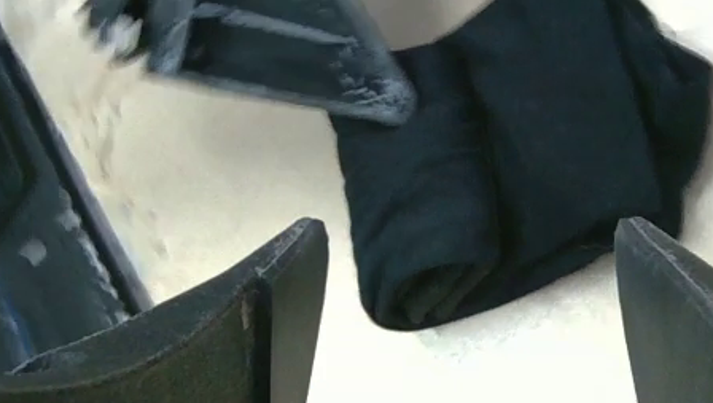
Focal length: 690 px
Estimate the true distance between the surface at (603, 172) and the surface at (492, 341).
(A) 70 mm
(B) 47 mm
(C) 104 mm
(A)
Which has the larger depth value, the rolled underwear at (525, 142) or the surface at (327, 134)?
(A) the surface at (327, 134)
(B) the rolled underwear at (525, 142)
(A)
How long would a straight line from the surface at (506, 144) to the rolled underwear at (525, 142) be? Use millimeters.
7 mm
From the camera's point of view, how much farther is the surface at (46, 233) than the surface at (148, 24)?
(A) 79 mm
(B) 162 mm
(B)
